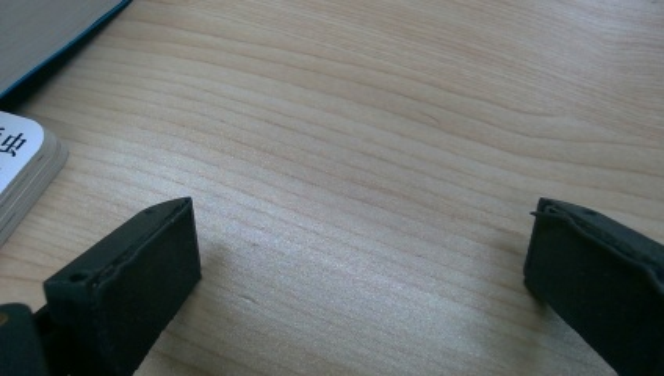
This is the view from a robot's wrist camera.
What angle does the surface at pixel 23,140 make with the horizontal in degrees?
3
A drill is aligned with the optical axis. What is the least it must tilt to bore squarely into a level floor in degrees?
26
